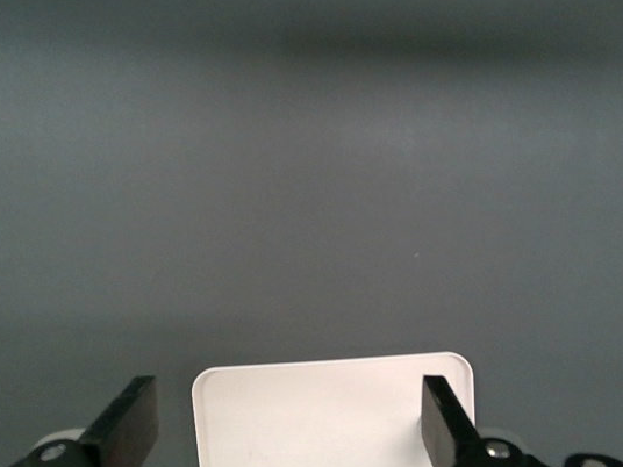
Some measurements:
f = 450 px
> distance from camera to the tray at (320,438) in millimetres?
around 611 millimetres
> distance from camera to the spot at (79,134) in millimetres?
around 584 millimetres
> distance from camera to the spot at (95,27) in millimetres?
around 575 millimetres
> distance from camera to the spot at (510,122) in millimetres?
around 588 millimetres
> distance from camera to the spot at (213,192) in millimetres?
around 591 millimetres
